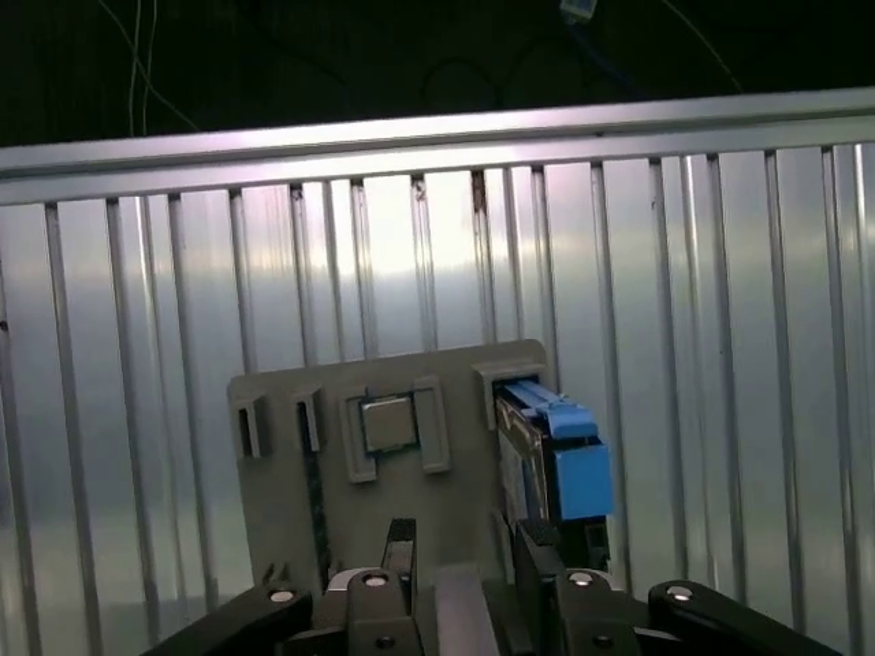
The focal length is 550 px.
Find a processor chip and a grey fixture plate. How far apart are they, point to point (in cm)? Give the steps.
Processor chip: at (388, 425), depth ≈ 34.3 cm
Grey fixture plate: at (279, 518), depth ≈ 35.2 cm
Difference across the image ≈ 9.5 cm
Depth difference = 35.2 − 34.3 = 0.9 cm
Total distance = √(difference across the image² + depth difference²) = √(9.5² + 0.9²) = 9.5 cm
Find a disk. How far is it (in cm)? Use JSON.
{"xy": [546, 443], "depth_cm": 20.6}
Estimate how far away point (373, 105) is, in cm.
114.9
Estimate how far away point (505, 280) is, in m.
0.361
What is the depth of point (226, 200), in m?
0.354
